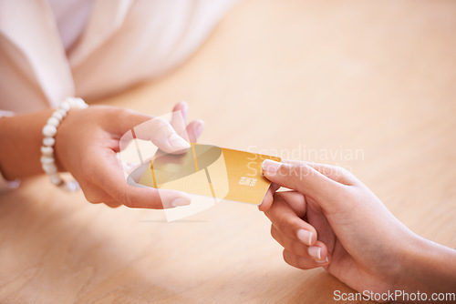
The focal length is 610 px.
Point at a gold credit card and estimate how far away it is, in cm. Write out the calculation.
Location: (211, 174)
Endpoints: (147, 168), (269, 181)
Apparent size = sqrt((269 - 147)^2 + (181 - 168)^2) = 123 px
Actual size ≈ 7.6 cm
Distance = focal length * actual size / apparent size = 610 * 7.6 / 123 = 37.7 cm
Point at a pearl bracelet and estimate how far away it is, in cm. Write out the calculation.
Location: (52, 140)
Endpoints: (54, 184), (66, 98)
Apparent size = sqrt((66 - 54)^2 + (184 - 98)^2) = 87 px
Actual size ≈ 6.1 cm
Distance = focal length * actual size / apparent size = 610 * 6.1 / 87 = 42.8 cm
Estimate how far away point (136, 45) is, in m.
0.533
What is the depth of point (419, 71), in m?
0.553
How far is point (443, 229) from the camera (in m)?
0.402
